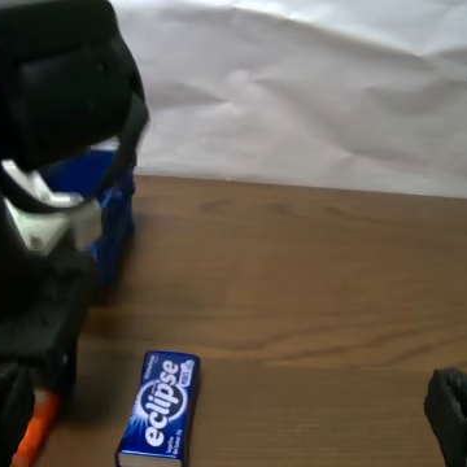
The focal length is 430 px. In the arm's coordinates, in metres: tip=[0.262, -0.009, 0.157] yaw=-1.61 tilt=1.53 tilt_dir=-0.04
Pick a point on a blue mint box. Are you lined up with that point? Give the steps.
Blue mint box: at (153, 446)
Where the gripper would land if lowered straight down: below the picture
Offset right in the picture ≈ -0.034 m
Offset up in the picture ≈ 0.070 m
Picture right, in the arm's axes = (cos(yaw), sin(yaw)) = (cos(-1.61), sin(-1.61)) = (-0.039, -0.999)
Picture up, in the arm's axes = (-sin(yaw), cos(yaw)) = (0.999, -0.039)
Move = offset right * picture right + offset up * picture up = -0.034 * (-0.039, -0.999) + 0.070 * (0.999, -0.039) = (0.071, 0.031) m
Goal = tip + move = (0.262, -0.009) + (0.071, 0.031) = (0.333, 0.022) m
Distance to move = sqrt(0.071^2 + 0.031^2) = 0.077 m
Lined up (within 0.02 m)? 0.077 >= 0.02, so no
